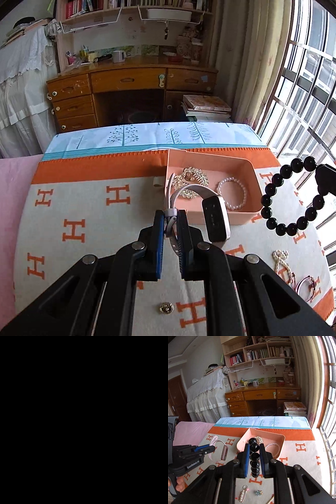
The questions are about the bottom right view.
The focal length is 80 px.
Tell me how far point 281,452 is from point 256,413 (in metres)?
1.287

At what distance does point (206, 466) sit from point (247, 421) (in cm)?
37.0

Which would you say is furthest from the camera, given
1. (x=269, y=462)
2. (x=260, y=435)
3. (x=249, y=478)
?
(x=260, y=435)

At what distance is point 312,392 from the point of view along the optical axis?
48.6 cm

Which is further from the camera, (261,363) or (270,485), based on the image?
(261,363)

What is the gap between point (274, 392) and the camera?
0.998 meters

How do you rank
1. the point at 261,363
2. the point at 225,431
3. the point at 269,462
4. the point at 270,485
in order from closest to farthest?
the point at 269,462, the point at 270,485, the point at 225,431, the point at 261,363

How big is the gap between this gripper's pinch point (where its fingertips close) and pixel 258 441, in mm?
227

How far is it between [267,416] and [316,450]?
37.0 centimetres

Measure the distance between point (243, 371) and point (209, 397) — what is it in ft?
2.762

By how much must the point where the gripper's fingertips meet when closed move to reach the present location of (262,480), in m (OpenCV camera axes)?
(0.029, 0.158, 0.082)

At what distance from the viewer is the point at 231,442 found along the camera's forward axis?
39.3cm

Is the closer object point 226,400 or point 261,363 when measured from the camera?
point 261,363

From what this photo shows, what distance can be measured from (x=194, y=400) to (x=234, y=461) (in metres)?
2.110

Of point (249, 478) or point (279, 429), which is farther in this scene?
point (279, 429)

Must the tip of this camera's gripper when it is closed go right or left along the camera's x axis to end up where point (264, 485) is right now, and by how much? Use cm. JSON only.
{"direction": "right", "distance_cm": 3.4}

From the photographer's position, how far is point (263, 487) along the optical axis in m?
0.185

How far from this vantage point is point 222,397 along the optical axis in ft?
4.376

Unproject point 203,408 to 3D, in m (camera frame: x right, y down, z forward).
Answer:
(-1.016, -0.261, 1.441)

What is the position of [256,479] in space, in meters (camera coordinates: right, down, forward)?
(0.014, 0.202, 0.216)

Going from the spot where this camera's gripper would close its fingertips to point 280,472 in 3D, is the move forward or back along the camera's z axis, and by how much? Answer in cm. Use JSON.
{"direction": "back", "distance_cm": 7.4}

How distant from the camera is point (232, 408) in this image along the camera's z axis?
4.516 feet

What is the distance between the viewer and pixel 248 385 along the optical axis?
141.0cm

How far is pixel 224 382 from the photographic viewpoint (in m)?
1.303

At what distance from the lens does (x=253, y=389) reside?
3.501 feet

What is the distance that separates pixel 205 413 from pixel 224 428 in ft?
4.210

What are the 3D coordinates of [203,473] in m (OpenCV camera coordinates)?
(-0.043, 0.046, 0.048)
